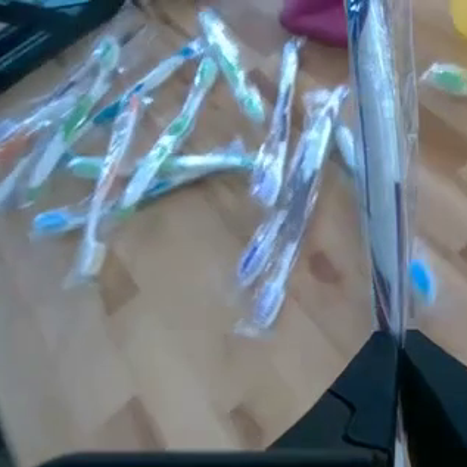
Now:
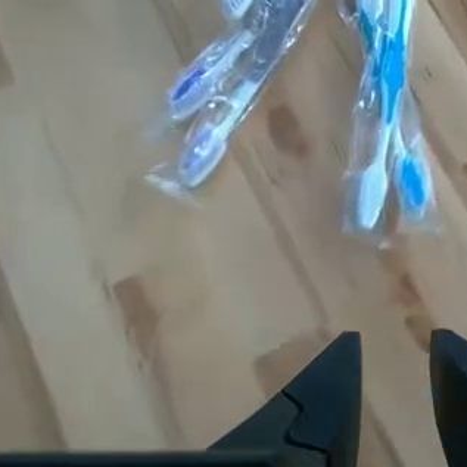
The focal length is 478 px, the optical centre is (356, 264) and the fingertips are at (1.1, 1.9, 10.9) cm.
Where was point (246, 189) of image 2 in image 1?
[304, 317]
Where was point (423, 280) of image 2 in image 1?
[448, 342]
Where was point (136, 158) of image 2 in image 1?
[224, 319]
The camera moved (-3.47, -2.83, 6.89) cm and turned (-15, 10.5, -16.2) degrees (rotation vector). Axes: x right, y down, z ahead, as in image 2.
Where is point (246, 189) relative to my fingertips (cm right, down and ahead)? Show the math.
In image 1: (304, 317)
Lens distortion: small
Corrected for the turn = (304, 317) rotated by (15, -10.5, 16.2) degrees = (217, 162)
Parallax in x = 217 − 246 = -29 px
Pixels from centre = 217 − 356 = -139 px
Depth = (focal length × move right − pixels from centre × move ahead) / parallax = (478 × (-3.47) − (-139) × 6.89) / (-29) = (-1658.66 − (-957.71)) / (-29) = -700.95 / (-29) = 24.2 cm
Right of the camera = (x − centre x) × depth / focal length = (246 − 356) × 24.2 / 478 = -5.6 cm
Down from the camera = (y − centre y) × depth / focal length = (189 − 264) × 24.2 / 478 = -3.8 cm
From the fingertips = (right, down, depth) − fingertips = (-5.6, -3.8, 24.2) − (1.1, 1.9, 10.9) = (-6.7, -5.7, 13.3) cm
Between the fingers? no
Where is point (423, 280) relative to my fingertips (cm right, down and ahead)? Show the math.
In image 1: (448, 342)
Lens distortion: small
Corrected for the turn = (448, 342) rotated by (15, -10.5, 16.2) degrees = (352, 227)
Parallax in x = 352 − 423 = -71 px
Pixels from centre = 352 − 356 = -4 px
Depth = (focal length × move right − pixels from centre × move ahead) / parallax = (478 × (-3.47) − (-4) × 6.89) / (-71) = (-1658.66 − (-27.56)) / (-71) = -1631.1 / (-71) = 23.0 cm
Right of the camera = (x − centre x) × depth / focal length = (423 − 356) × 23.0 / 478 = 3.2 cm
Down from the camera = (y − centre y) × depth / focal length = (280 − 264) × 23.0 / 478 = 0.8 cm
From the fingertips = (right, down, depth) − fingertips = (3.2, 0.8, 23.0) − (1.1, 1.9, 10.9) = (2.1, -1.1, 12.1) cm
Between the fingers? no
